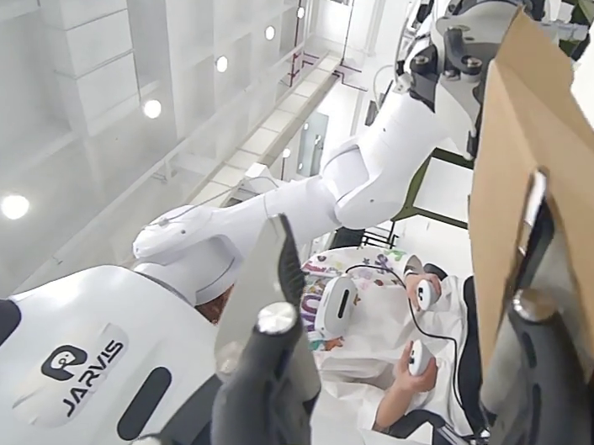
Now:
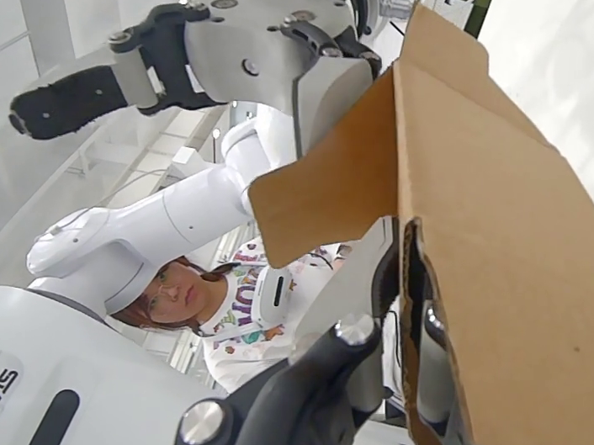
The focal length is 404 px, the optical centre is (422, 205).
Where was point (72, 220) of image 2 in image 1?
[180, 214]
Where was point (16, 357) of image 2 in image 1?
[122, 331]
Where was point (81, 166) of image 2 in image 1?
[164, 173]
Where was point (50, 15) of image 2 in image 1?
[153, 36]
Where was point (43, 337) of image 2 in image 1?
[147, 316]
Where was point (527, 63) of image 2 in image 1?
out of view
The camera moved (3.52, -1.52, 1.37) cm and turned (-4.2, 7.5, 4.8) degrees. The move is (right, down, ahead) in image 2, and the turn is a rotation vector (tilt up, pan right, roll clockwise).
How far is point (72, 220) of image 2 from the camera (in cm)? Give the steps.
In image 1: (180, 214)
Lens distortion: too large to triangulate
Depth ≈ 49.7 cm
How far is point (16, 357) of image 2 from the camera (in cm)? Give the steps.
In image 1: (122, 331)
Lens distortion: too large to triangulate
Depth ≈ 32.7 cm
